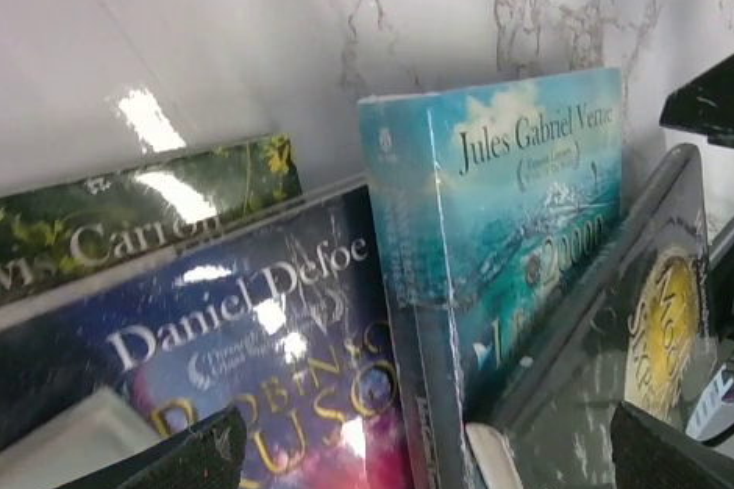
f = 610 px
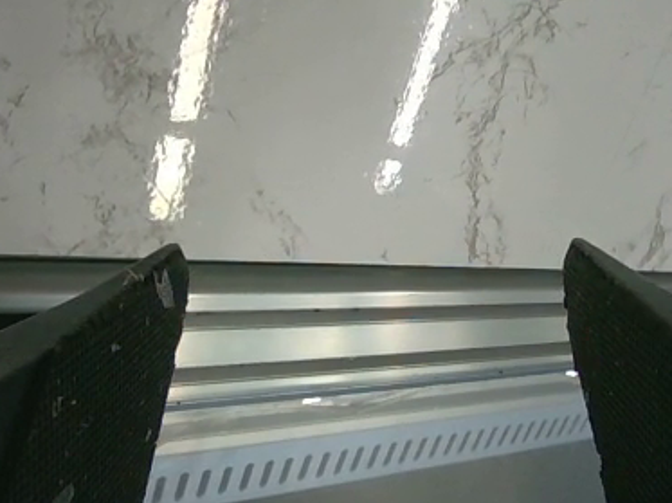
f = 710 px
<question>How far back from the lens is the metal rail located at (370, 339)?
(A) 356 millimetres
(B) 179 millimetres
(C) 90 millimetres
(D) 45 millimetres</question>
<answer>A</answer>
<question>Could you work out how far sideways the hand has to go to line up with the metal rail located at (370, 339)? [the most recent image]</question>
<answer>left: 3 millimetres</answer>
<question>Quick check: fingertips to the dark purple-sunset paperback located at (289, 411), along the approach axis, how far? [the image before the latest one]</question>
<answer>29 millimetres</answer>
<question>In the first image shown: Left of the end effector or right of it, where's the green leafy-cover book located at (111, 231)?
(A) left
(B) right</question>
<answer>A</answer>
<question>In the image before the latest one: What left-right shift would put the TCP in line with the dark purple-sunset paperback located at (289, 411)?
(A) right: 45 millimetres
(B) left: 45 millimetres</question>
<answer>B</answer>
